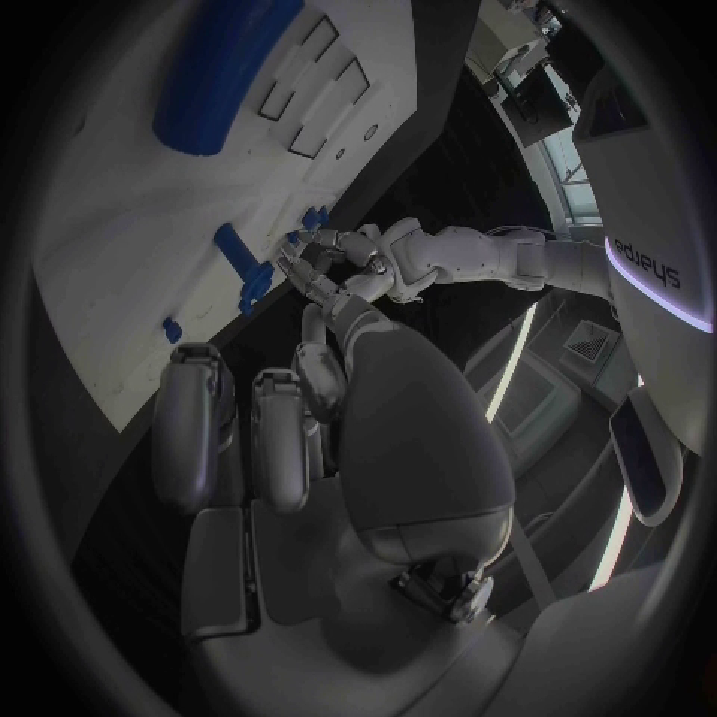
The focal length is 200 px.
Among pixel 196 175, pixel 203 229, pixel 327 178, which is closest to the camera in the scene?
pixel 196 175

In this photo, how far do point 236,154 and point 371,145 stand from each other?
213 millimetres

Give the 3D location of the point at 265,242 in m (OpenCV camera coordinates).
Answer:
(-0.112, -0.115, 0.225)

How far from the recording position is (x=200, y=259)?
0.120 meters

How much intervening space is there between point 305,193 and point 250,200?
0.100 m

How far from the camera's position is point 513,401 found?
2.019 metres

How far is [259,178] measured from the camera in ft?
0.428

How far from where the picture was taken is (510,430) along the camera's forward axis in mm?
1928

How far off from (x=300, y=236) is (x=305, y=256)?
0.522 ft

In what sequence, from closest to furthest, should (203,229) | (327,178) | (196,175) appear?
(196,175)
(203,229)
(327,178)

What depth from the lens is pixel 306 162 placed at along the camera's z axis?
0.533 feet

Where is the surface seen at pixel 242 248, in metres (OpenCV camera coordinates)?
(-0.080, -0.062, 0.125)

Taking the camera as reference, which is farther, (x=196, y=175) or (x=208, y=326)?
(x=208, y=326)

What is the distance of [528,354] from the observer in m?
2.037

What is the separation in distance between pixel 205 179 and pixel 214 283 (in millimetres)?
100

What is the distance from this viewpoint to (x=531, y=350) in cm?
202.0

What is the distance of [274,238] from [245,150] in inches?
5.64

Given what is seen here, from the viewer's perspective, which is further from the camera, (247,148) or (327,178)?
(327,178)

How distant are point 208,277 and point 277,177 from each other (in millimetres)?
96

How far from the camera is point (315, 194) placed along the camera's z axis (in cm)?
22.6

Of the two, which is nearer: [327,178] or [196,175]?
[196,175]

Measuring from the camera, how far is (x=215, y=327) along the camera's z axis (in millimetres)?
269

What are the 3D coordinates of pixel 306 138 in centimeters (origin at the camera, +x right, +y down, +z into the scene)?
(-3.3, -12.6, 11.0)
